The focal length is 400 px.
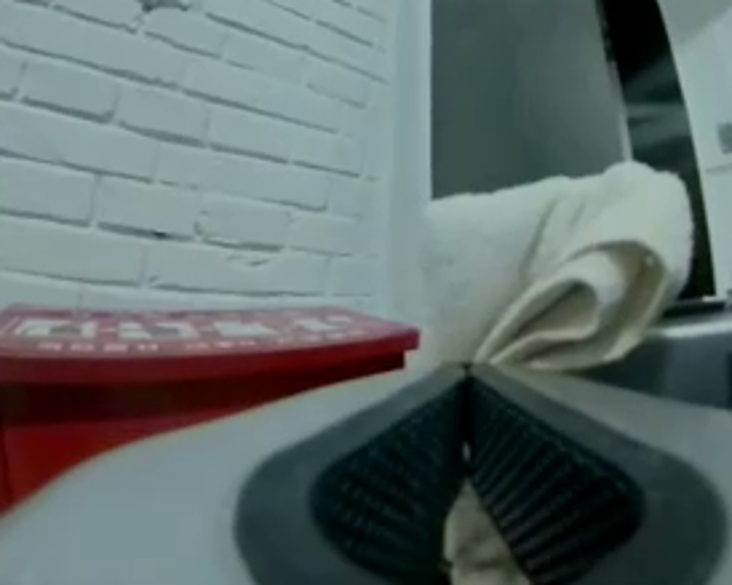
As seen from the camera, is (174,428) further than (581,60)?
No

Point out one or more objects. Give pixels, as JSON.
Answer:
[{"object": "cloth", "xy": [554, 268]}]

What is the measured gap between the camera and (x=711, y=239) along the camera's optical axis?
82.73 inches

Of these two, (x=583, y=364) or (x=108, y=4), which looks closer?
(x=583, y=364)

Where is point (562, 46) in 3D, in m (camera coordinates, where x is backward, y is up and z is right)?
(-0.584, 0.442, 0.358)

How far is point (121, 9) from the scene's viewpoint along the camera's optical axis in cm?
42.1

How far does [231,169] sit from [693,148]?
9.734 ft

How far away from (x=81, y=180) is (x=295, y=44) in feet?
1.212

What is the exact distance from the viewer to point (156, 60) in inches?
18.00

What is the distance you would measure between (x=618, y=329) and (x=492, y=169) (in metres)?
0.503

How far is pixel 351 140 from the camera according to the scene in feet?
2.055

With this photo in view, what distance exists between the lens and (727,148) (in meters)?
1.907

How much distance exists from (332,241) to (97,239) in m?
0.316

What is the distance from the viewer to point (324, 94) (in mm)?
595

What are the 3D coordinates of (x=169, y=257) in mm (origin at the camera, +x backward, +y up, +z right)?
(-495, 34, -244)

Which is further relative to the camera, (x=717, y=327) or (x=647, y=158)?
(x=647, y=158)

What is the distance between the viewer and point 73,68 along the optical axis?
0.405 meters

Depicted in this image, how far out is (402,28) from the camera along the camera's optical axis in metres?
0.661
